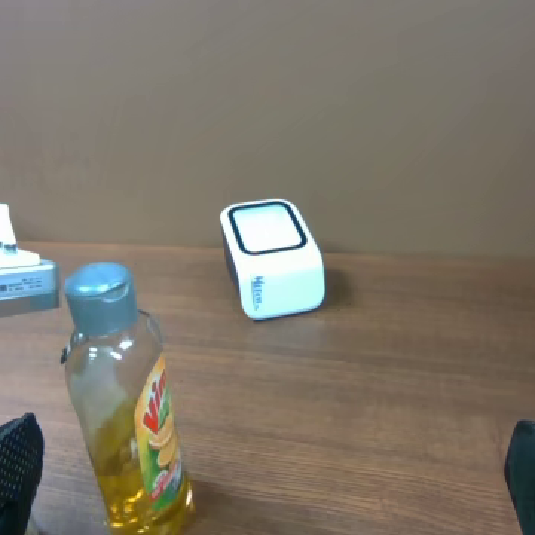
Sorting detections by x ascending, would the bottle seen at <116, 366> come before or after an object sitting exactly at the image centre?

before

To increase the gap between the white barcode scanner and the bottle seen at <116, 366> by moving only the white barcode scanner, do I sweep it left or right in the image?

right

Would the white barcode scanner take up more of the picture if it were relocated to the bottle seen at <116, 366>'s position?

yes

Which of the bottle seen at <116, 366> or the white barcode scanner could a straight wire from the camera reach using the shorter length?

the bottle

